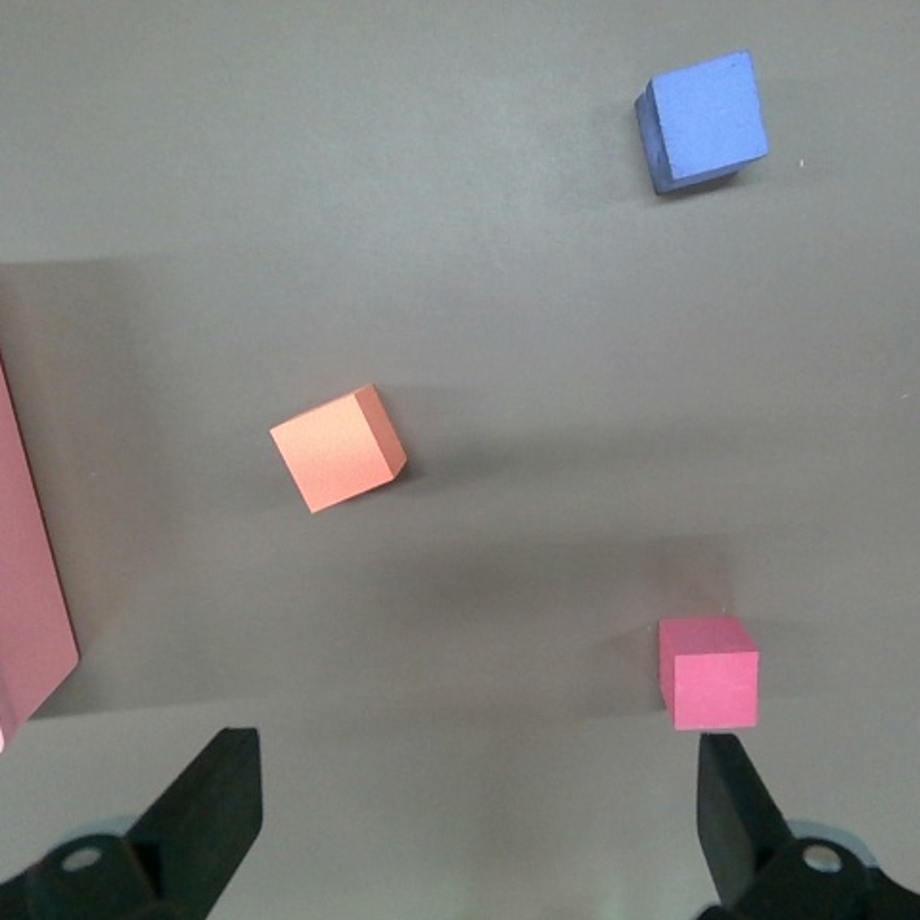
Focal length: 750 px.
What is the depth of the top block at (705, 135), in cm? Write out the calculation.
Real span ≈ 6.3 cm
Edges: (687, 67), (717, 178)
Span in pixels = √((717 − 687)² + (178 − 67)²) = 115 px
Distance = focal length × real span / span in pixels = 750 × 6.3 / 115 = 41.1 cm
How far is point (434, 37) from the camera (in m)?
0.471
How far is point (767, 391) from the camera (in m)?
0.527
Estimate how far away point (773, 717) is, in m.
0.589
